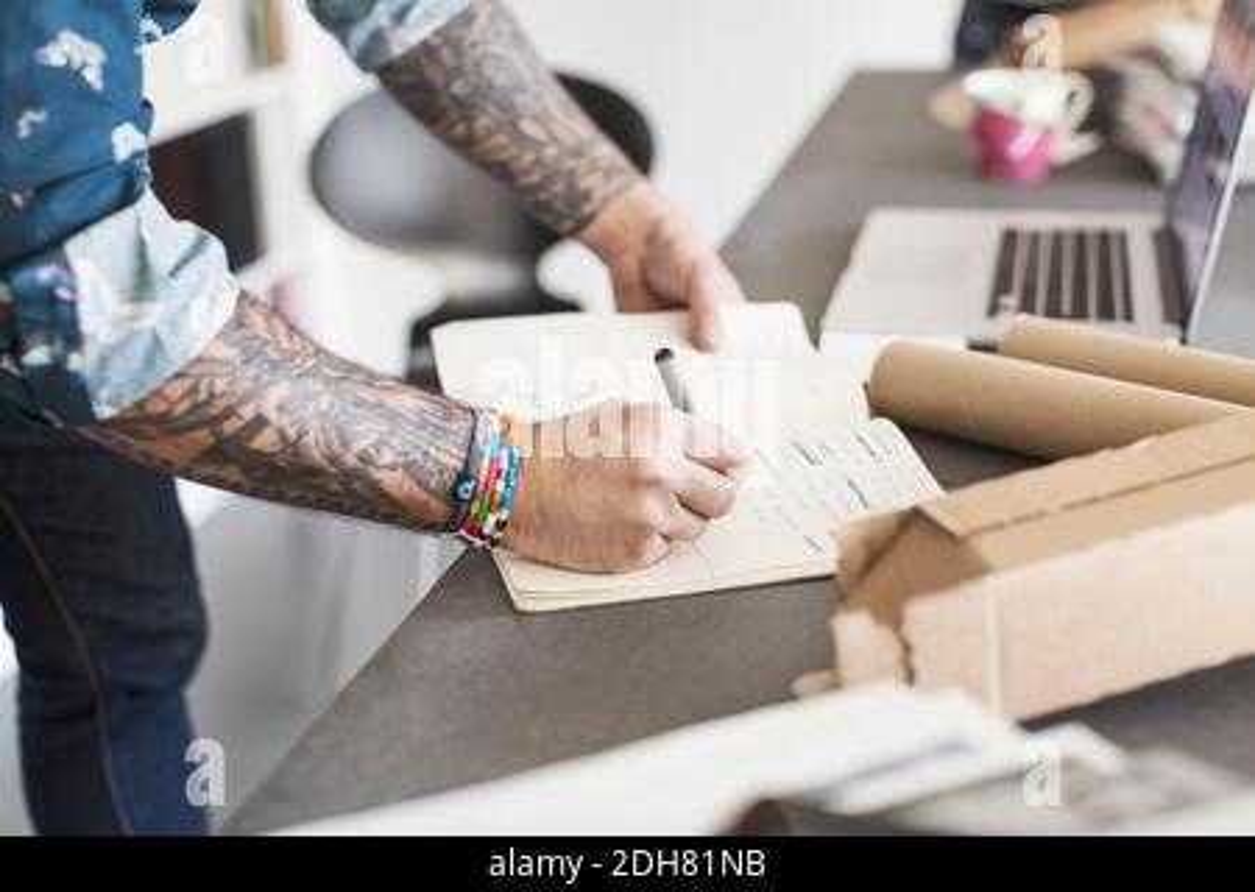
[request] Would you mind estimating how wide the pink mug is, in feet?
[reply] 0.4
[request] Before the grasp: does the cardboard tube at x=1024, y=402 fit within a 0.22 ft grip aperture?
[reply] yes
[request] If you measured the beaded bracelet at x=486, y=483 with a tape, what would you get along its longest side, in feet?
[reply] 0.2
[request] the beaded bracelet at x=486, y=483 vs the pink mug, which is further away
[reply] pink mug
